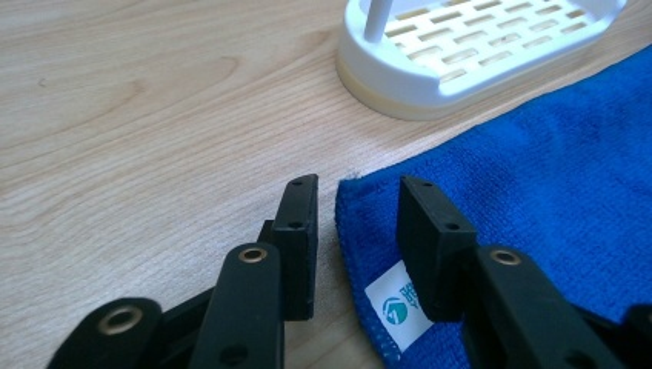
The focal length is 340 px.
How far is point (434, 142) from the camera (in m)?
0.144
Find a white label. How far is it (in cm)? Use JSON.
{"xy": [389, 292], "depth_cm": 10.5}
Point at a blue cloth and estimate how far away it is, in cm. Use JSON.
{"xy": [545, 172], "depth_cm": 13.8}
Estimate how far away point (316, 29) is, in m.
0.174
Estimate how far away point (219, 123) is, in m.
0.135
